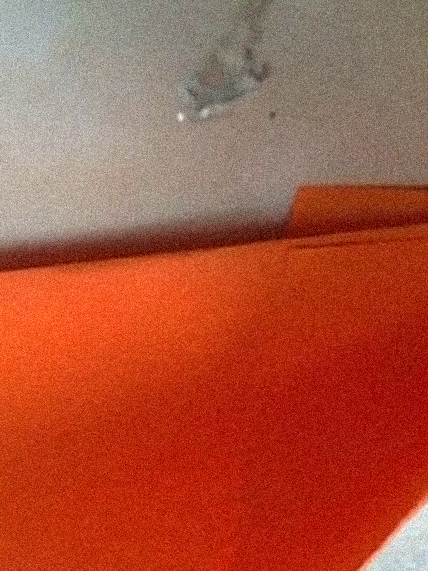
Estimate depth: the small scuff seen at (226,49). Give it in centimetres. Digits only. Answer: 5.8
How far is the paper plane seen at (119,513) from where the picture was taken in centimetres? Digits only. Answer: 8.1
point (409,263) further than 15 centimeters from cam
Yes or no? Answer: No
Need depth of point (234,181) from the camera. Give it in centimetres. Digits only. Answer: 6.9
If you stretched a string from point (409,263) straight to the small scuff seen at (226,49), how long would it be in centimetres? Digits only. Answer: 3.2
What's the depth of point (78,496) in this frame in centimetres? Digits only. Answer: 8.0
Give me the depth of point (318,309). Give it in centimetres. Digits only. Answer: 7.8
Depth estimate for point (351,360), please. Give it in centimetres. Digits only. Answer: 8.2
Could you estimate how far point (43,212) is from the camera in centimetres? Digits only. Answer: 6.7
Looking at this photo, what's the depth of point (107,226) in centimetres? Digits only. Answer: 7.0
